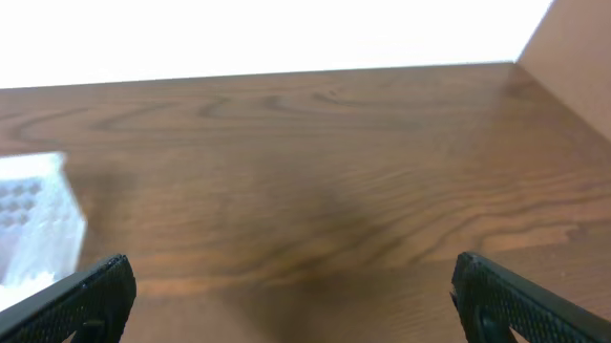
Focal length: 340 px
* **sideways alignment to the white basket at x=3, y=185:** left 9.7 inches
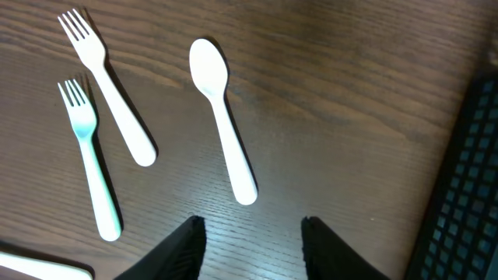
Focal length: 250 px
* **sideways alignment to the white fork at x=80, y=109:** left 6.5 inches
